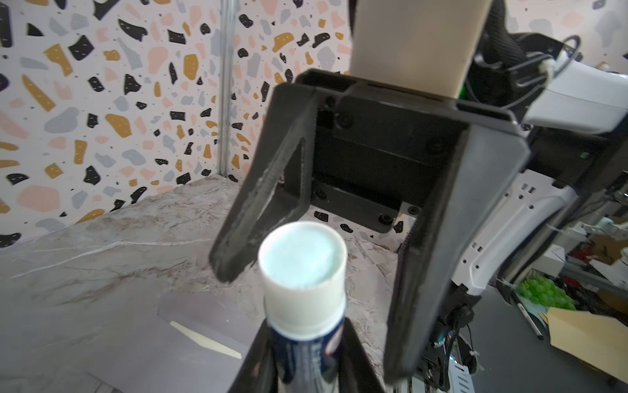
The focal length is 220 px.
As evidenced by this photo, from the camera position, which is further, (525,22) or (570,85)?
(525,22)

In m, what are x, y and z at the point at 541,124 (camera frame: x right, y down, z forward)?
(0.237, -0.079, 0.224)

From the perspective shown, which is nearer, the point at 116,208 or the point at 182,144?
the point at 116,208

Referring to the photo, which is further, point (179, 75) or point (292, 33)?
point (292, 33)

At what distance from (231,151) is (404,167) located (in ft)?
2.794

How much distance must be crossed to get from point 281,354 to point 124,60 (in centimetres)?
68.2

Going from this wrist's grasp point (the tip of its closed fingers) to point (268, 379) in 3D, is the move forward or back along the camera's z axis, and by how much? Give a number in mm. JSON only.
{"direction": "back", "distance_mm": 31}

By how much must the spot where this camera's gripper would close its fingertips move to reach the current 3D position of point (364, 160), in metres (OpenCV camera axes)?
(0.029, -0.073, 0.020)

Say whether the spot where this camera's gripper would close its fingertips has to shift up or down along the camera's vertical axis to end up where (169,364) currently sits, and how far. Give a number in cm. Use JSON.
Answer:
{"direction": "down", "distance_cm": 15.9}

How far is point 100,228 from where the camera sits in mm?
491

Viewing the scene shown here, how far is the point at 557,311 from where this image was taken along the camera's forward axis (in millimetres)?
566

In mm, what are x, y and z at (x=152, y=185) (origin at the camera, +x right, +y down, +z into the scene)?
(-465, -60, 652)

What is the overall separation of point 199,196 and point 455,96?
0.716 metres

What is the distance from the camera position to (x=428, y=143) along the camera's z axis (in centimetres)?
9.2

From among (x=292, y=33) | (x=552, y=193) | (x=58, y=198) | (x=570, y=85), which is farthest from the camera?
(x=292, y=33)

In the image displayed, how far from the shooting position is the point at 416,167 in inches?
4.08

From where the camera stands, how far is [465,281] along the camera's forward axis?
0.357m

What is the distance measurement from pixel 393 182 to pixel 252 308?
0.389m

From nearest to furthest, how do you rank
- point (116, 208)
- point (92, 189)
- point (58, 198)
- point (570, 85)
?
point (570, 85) < point (58, 198) < point (92, 189) < point (116, 208)

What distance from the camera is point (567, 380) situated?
445 mm

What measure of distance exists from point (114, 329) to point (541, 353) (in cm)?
83.9

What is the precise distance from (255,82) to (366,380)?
2.722ft

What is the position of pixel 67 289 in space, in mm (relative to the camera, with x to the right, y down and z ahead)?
(-405, 127, 367)

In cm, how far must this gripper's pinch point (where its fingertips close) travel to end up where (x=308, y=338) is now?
4.1

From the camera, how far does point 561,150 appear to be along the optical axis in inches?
11.81

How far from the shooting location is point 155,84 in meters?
0.565

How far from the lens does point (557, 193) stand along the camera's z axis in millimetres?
301
